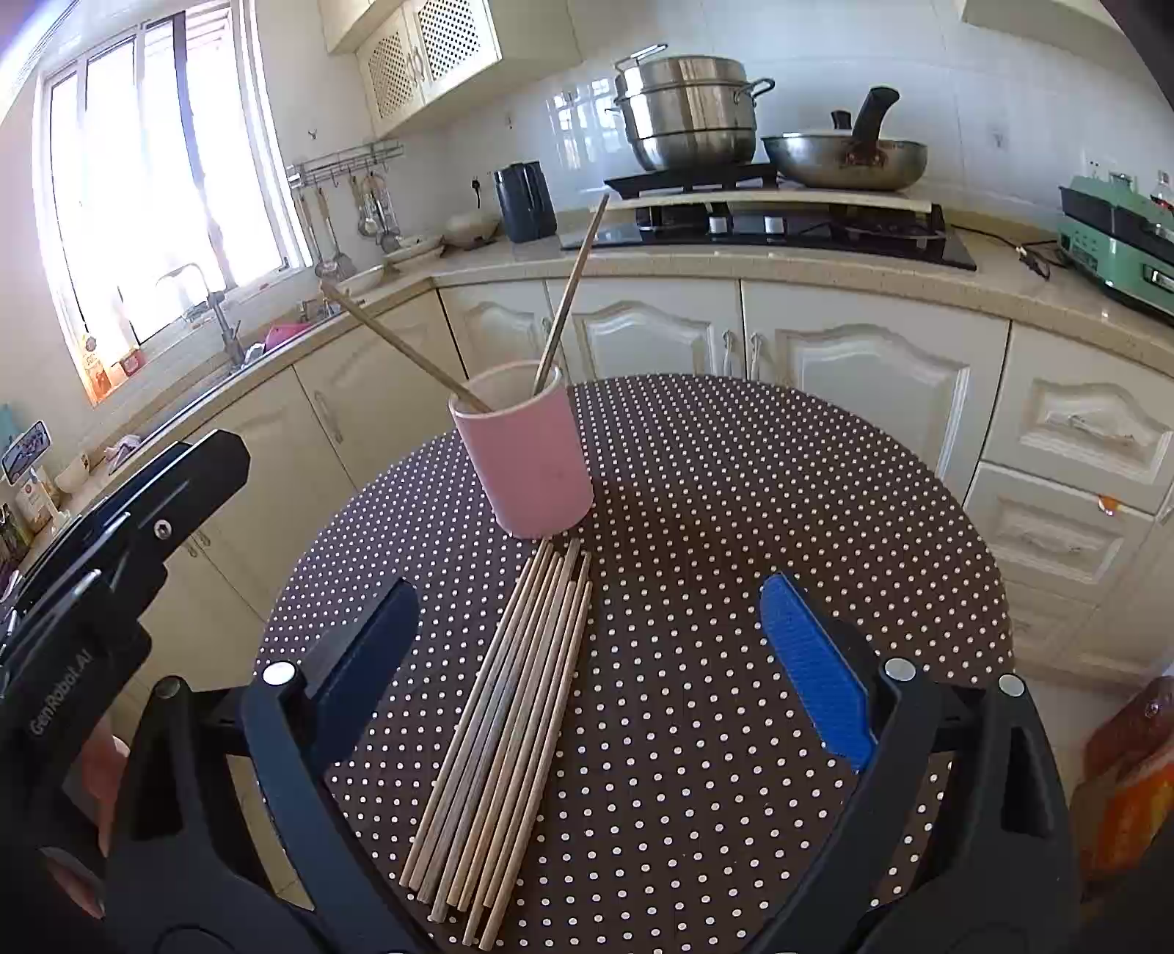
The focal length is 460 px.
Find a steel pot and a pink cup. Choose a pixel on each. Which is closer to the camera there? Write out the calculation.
Steel pot: pixel (687, 111), depth ~ 65.1 cm
Pink cup: pixel (523, 448), depth ~ 29.3 cm
Comparison: 29.3 < 65.1
Closer to the camera: pink cup
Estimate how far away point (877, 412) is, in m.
0.577
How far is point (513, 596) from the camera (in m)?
0.288
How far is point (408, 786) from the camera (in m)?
0.186
